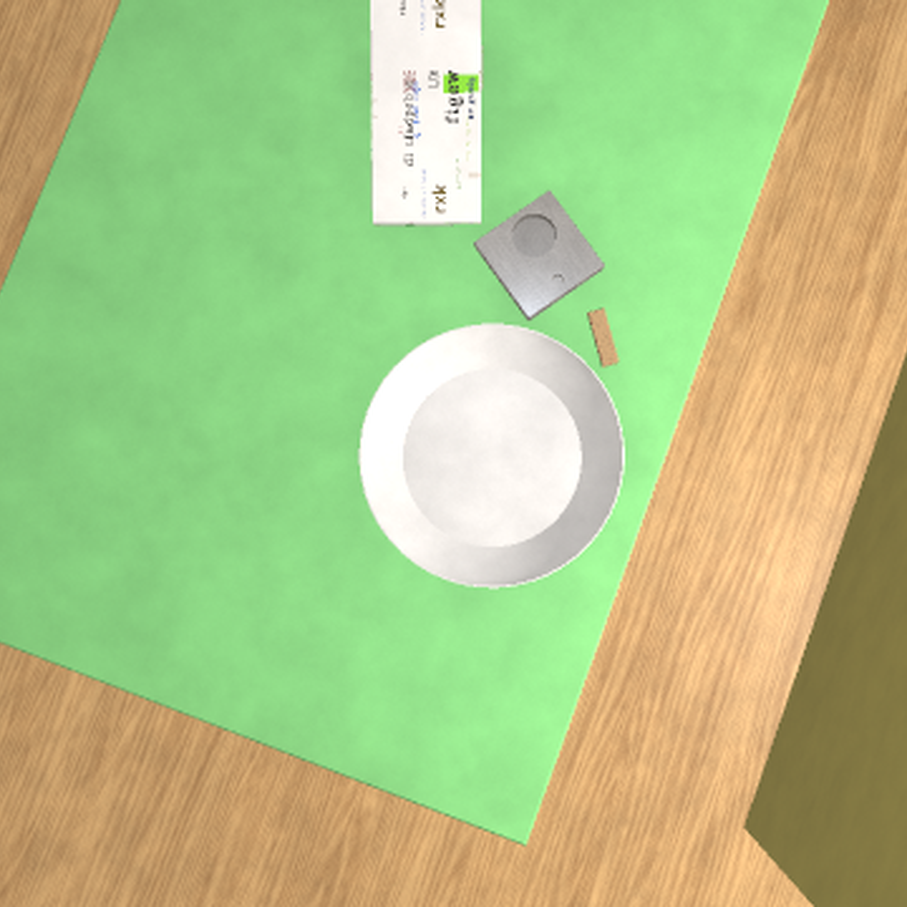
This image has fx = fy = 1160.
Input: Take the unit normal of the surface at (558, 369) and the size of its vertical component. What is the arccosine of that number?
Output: 35°
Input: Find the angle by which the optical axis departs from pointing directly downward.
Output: 6°
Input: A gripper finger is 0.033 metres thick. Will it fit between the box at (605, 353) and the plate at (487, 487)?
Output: nope
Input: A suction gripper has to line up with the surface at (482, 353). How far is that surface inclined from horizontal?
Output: 32°
